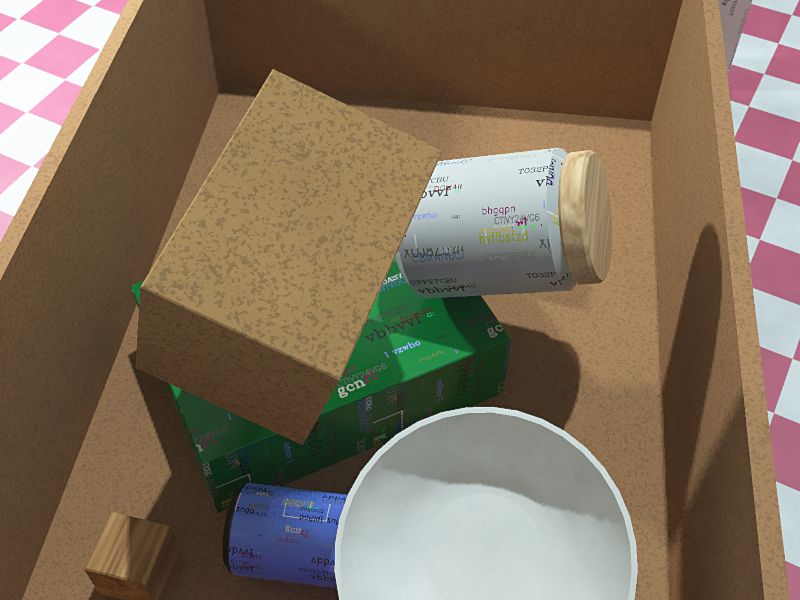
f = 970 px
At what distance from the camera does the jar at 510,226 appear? roughly 54.6 cm
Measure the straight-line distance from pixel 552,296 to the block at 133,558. roughly 34.4 cm
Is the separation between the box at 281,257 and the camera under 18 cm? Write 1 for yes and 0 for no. 0
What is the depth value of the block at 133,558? roughly 54.8 cm
